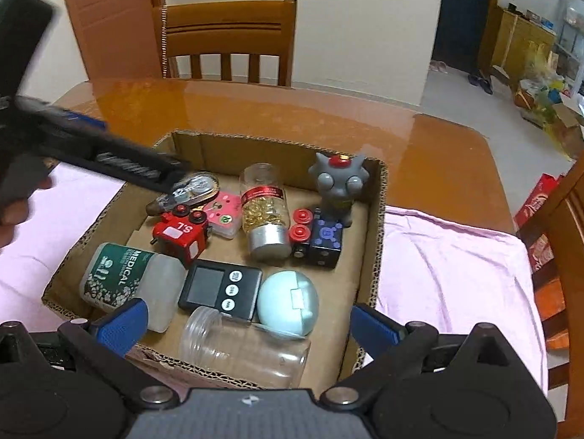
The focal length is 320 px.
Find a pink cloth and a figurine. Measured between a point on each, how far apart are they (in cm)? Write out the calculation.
Pink cloth: pixel (447, 275), depth ~ 29.0 cm
Figurine: pixel (341, 177), depth ~ 28.9 cm
Gap across the image ~ 15.9 cm
Depth gap = 29.0 - 28.9 = 0.1 cm
Straight-line distance = sqrt(gap across the image**2 + depth gap**2) = sqrt(15.9**2 + 0.1**2) = 15.9 cm
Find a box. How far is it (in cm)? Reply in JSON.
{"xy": [222, 154], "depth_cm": 36.6}
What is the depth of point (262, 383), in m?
0.19
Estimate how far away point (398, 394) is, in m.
0.05
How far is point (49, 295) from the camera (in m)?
0.23
